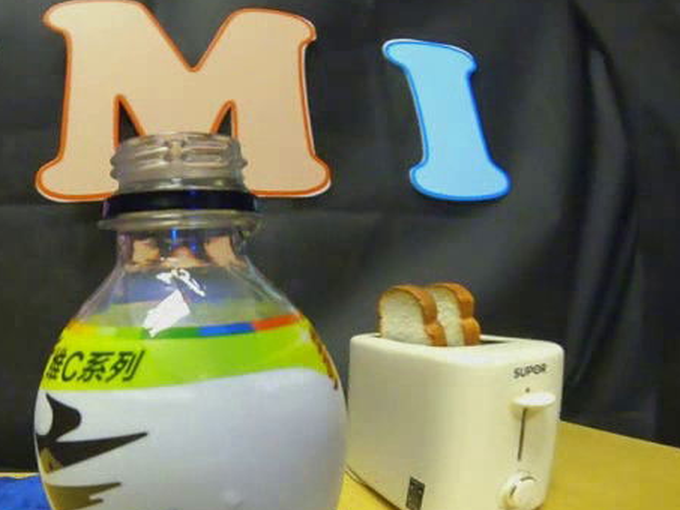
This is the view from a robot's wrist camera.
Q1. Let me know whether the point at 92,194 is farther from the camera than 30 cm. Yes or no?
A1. Yes

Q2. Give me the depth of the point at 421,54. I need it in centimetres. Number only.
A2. 74.4

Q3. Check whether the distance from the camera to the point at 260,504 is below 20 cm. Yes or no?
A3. Yes

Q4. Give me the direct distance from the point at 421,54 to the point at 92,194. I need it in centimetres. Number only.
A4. 58.0

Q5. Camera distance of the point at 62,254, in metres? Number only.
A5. 0.507

